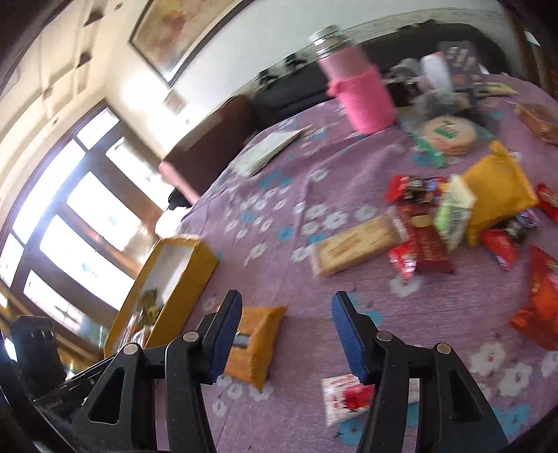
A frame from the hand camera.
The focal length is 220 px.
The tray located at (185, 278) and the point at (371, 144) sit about 12.7 inches from each other.
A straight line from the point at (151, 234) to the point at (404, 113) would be 138.0 inches long.
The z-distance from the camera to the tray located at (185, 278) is 10.6 inches.
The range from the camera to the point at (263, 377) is 6.2 inches.
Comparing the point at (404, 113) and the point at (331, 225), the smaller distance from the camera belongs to the point at (331, 225).
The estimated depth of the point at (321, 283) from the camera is 7.5 inches.
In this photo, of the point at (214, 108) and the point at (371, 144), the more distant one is the point at (214, 108).
